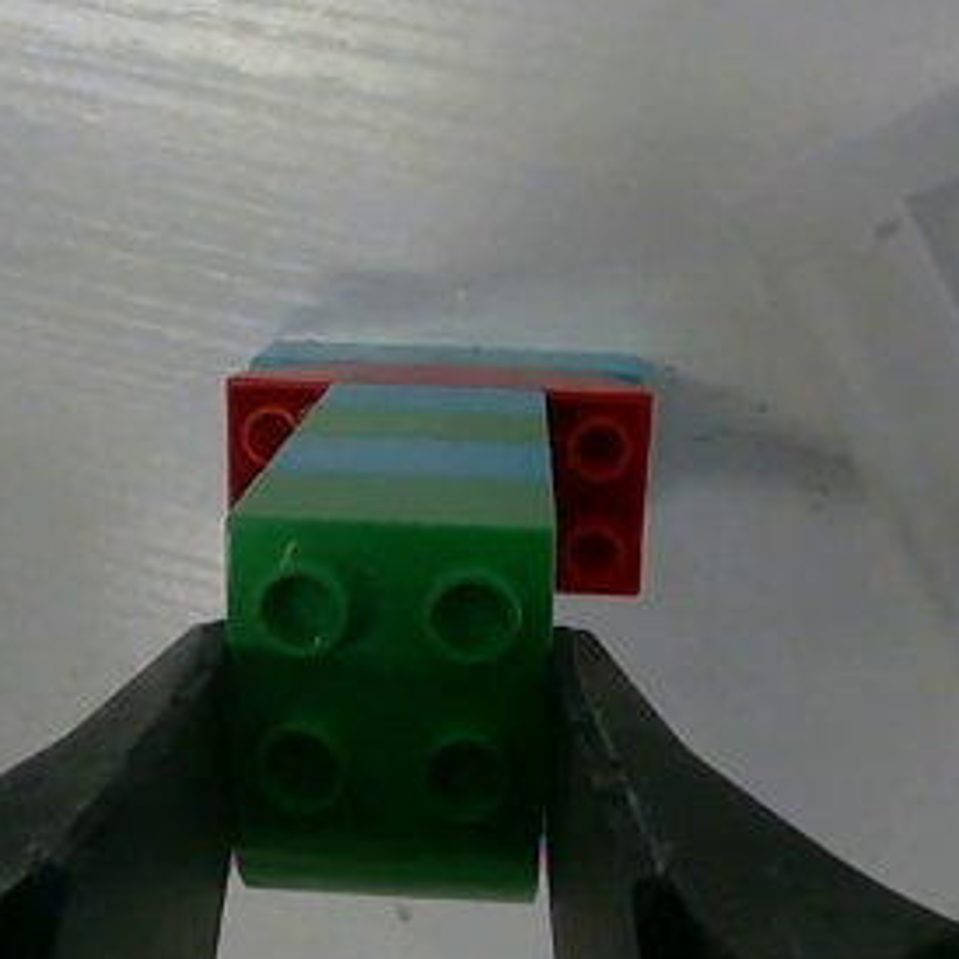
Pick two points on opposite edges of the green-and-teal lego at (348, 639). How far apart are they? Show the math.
True span: about 3.1 cm
Endpoints: (228, 635), (550, 647)
Span in the image = sqrt((550 - 228)^2 + (647 - 635)^2) = 322 px
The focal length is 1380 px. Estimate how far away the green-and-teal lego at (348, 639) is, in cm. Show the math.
Depth = focal length * true span / span in the image = 1380 * 3.1 / 322 = 13.3 cm
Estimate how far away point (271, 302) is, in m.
0.24
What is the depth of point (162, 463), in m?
0.25
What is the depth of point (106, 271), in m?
0.24
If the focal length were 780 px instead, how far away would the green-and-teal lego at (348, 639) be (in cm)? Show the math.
Depth = focal length * true span / span in the image = 780 * 3.1 / 322 = 7.5 cm
